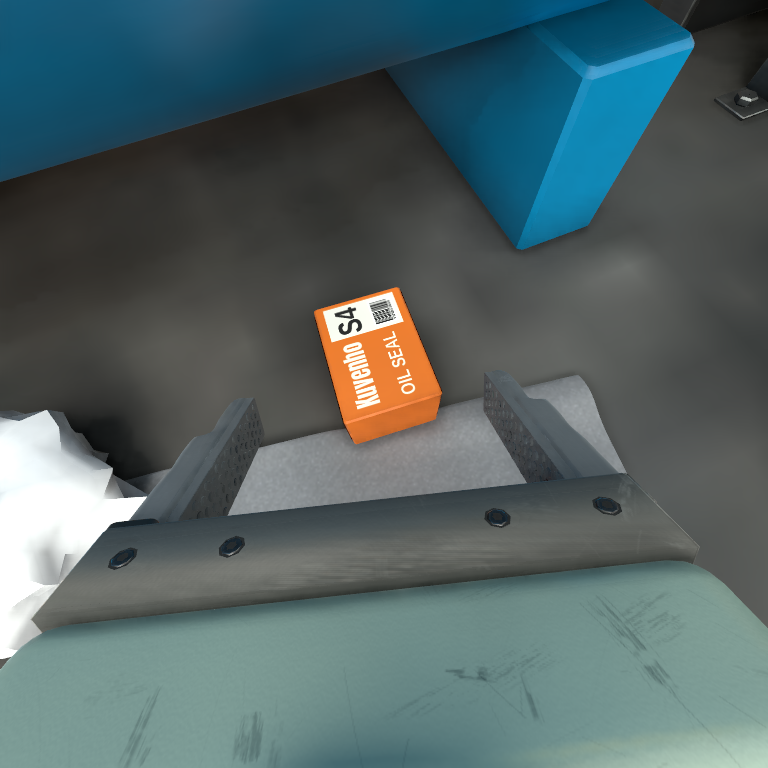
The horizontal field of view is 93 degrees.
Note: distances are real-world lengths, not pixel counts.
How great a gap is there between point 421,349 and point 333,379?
0.048 m

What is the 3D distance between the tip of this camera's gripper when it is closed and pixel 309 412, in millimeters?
70

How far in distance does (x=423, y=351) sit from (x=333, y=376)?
1.89 inches

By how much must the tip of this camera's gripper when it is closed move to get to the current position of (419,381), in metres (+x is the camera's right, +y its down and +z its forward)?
(0.023, -0.010, 0.015)

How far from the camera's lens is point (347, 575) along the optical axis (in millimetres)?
60

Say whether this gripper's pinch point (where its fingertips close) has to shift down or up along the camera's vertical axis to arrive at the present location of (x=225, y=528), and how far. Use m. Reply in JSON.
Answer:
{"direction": "down", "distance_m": 0.020}

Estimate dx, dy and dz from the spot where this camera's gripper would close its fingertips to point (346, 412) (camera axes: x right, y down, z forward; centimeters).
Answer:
(-1.3, 0.5, 1.1)

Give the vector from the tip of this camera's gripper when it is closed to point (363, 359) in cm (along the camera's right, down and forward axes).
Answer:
(-0.5, -2.2, 2.2)

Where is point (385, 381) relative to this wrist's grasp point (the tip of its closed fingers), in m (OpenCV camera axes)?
(0.006, -0.010, 0.017)

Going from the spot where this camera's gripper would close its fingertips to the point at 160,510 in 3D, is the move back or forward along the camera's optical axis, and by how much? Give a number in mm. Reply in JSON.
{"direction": "back", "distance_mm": 66}

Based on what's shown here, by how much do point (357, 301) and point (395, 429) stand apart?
75 mm

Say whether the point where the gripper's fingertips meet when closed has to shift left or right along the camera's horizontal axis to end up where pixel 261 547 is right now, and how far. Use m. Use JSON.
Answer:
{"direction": "left", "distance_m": 0.017}

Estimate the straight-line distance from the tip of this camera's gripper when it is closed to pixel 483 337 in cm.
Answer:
10.7

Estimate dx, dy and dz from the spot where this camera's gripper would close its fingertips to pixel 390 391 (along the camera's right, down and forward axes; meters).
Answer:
(0.009, -0.005, 0.014)

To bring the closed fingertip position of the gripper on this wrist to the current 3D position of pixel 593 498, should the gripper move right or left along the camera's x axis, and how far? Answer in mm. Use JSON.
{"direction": "right", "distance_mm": 46}

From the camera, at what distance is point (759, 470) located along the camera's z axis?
19.5 cm

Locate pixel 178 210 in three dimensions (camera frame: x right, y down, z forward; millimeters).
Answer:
(-167, -141, 293)

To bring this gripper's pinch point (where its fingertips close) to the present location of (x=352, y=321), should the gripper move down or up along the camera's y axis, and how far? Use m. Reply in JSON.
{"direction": "up", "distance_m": 0.043}

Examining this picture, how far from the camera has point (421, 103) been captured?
0.309 metres

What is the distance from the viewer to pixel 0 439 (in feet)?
0.553
